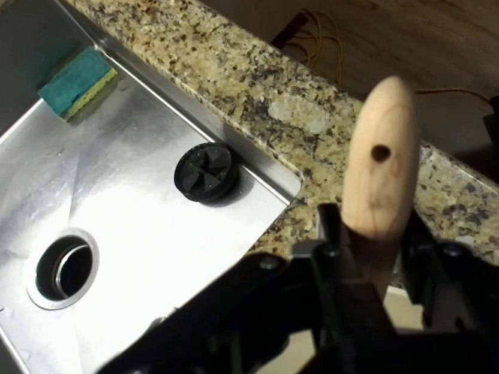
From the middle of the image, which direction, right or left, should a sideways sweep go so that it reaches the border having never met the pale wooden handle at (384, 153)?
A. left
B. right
A
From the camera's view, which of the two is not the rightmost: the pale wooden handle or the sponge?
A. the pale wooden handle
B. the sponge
B
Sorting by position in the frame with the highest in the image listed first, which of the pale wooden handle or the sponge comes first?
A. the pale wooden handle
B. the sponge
B
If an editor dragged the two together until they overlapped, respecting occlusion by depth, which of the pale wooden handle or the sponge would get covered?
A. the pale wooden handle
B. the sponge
B
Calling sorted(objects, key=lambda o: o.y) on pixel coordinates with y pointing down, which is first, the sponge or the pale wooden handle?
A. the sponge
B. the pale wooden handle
A
